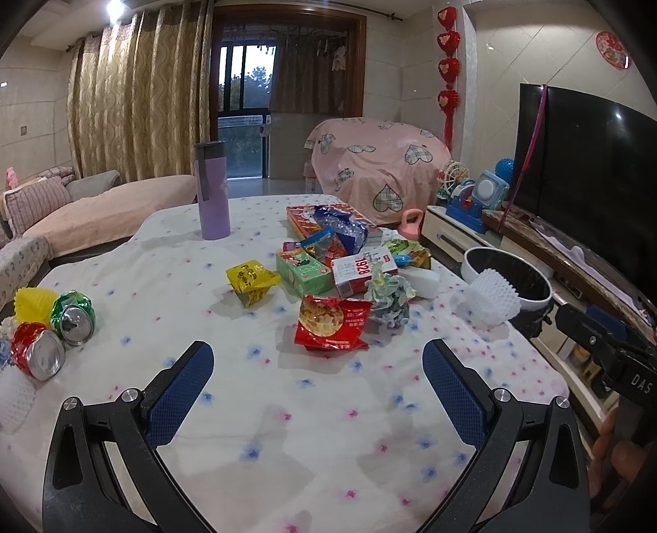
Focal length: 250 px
[request] Is the snack bag located at x=331, y=324 located more distant from the camera compared to the spot located at x=329, y=431?
[reply] yes
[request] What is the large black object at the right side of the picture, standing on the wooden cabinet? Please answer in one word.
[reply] Television
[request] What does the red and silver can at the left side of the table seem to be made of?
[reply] It seems to be made of metal.
[request] Give the depth of the spot at x=257, y=80 relative to the camera. Tell me briefly.
[reply] The spot at x=257, y=80 sits 9.5 ft from the camera.
[request] From where this photo was taken, how far away is the spot at x=410, y=118? Answer in a sentence.
[reply] Looking through the camera, the spot at x=410, y=118 is about 6.8 ft away.
[request] How far back from the lens is the flask located at x=212, y=191? Answer in a sentence.
[reply] Seen from the camera, the flask located at x=212, y=191 lies at a depth of 1.4 ft.
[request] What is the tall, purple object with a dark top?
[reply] It is a drink bottle.
